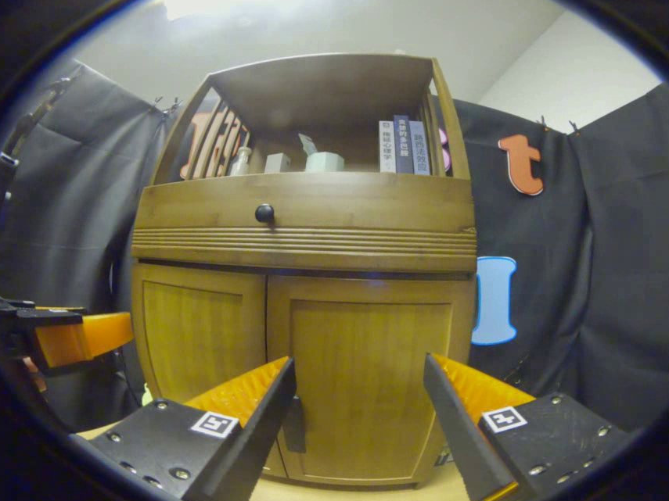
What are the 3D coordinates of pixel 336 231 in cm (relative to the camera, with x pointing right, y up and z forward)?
(0.3, 2.7, 31.2)

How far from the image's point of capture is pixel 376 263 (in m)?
0.295

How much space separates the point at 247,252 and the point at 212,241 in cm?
6.3

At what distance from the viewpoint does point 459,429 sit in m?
0.070

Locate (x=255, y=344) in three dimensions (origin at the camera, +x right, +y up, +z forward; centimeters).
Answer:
(-10.9, -14.1, 30.5)

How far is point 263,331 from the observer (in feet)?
1.001

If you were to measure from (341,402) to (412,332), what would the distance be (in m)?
0.150

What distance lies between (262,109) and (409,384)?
82.7 cm

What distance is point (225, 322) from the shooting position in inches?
12.37

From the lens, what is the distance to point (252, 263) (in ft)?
1.019

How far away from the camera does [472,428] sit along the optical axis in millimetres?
62

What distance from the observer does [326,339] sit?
296 millimetres

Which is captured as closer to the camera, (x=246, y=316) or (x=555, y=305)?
(x=246, y=316)

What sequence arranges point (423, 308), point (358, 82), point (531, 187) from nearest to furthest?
point (423, 308)
point (358, 82)
point (531, 187)

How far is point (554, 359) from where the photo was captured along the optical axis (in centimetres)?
55.4

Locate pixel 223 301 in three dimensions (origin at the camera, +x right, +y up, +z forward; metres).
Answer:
(-0.155, -0.078, 0.318)

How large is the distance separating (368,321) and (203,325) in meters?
0.237

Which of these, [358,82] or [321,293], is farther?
[358,82]

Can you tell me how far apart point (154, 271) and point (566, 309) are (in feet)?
3.775

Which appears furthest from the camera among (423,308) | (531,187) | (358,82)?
(531,187)

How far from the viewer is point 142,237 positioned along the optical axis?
1.133ft

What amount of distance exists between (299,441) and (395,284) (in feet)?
1.065

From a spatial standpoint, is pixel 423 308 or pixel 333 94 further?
pixel 333 94
